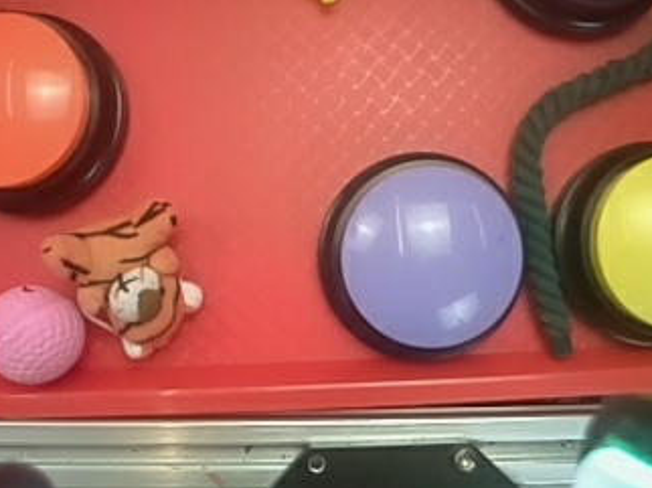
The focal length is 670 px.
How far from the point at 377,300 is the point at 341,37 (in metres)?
0.118

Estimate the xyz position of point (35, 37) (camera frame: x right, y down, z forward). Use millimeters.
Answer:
(-116, -82, 265)

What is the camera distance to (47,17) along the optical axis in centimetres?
28.3

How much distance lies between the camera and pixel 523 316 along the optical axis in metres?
0.284

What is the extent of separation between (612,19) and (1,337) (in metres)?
0.285

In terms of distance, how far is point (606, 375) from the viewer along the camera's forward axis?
276 millimetres

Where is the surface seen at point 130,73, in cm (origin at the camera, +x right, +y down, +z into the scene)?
(-8.5, -7.4, 29.3)

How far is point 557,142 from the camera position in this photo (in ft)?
0.950

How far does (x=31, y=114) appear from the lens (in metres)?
0.262

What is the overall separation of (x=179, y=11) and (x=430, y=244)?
15.1 centimetres

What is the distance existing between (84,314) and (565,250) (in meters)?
0.204

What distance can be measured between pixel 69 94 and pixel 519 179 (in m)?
0.188

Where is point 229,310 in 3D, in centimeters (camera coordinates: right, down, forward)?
(-4.1, 2.9, 28.6)

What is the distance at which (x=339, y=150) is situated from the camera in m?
0.290

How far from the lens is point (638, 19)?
292 mm

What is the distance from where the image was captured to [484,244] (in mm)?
260

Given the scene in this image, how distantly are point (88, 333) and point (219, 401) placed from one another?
0.210 feet

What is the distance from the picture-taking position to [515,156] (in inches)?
11.31
